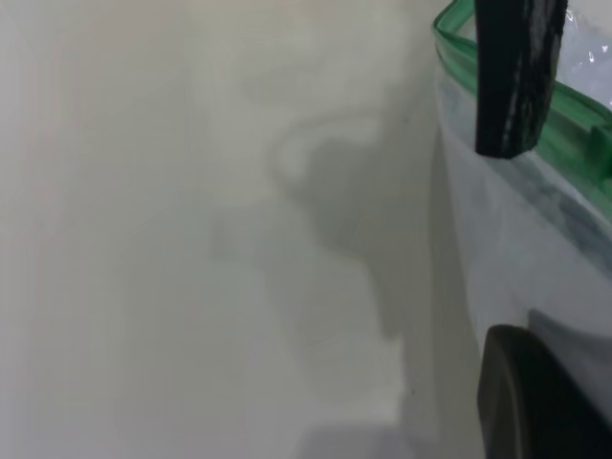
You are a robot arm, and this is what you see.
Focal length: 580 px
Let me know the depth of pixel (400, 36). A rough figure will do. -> 35 cm
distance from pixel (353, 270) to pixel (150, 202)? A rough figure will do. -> 12 cm
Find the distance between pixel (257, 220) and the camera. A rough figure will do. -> 32 cm
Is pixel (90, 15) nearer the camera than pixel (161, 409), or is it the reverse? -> pixel (161, 409)
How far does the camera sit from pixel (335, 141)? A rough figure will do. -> 33 cm
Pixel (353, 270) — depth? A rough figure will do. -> 30 cm
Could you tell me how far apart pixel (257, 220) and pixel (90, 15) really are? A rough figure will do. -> 19 cm
